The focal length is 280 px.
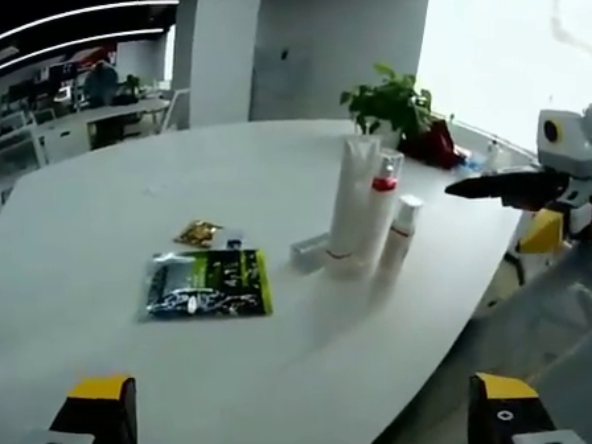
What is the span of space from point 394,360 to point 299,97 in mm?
3324

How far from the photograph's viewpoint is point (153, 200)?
524 mm

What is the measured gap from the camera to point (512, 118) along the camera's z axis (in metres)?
1.680

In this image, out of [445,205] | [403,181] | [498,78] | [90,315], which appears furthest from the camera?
[498,78]

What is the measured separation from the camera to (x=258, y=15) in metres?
3.096

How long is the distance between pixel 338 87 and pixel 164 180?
104.13 inches

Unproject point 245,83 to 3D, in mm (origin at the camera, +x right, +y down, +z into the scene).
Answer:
(-578, -1585, 2889)

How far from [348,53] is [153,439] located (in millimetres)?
3142

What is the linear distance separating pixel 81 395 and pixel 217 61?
3.124 m

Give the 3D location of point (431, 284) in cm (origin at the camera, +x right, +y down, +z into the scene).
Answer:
(20.1, 8.9, 37.3)

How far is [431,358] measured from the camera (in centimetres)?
25.9

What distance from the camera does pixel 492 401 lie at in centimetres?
6.5

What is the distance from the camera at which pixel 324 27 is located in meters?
2.575

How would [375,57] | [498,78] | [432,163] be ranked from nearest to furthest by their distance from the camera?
[432,163] < [498,78] < [375,57]

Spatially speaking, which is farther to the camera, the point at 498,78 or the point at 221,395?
the point at 498,78

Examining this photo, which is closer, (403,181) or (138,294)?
(138,294)

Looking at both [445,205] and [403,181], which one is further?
[403,181]

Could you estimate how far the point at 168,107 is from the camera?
163.4 centimetres

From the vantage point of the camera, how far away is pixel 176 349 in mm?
247

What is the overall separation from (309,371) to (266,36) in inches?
154.85

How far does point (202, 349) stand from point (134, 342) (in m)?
0.080

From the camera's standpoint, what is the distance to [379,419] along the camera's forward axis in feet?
0.652

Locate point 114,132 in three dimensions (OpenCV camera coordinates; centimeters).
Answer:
(-223.6, -116.9, 282.2)
